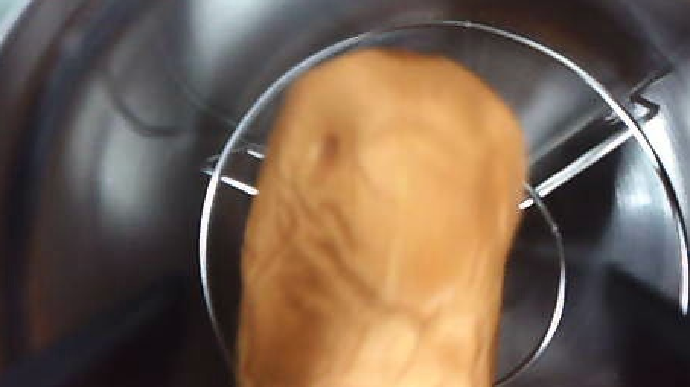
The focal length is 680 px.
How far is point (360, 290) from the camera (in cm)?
10.7
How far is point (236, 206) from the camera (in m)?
0.146
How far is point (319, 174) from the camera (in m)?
0.109
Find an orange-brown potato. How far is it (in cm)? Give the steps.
Location: (375, 265)
Endpoints: (241, 261), (500, 301)
Apparent size = √((500 − 241)² + (301 − 261)²) = 262 px
Real size ≈ 4.4 cm
Depth = focal length × real size / apparent size = 680 × 4.4 / 262 = 11.4 cm
